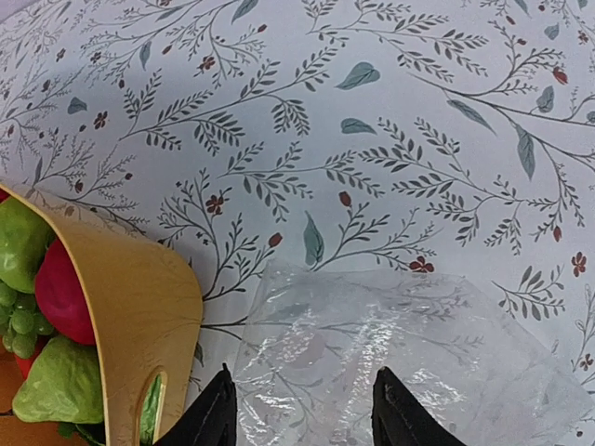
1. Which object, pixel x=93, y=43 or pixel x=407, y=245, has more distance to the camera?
Pixel x=93, y=43
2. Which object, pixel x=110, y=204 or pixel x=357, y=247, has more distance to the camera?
Pixel x=110, y=204
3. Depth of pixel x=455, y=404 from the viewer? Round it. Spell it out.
Seventeen centimetres
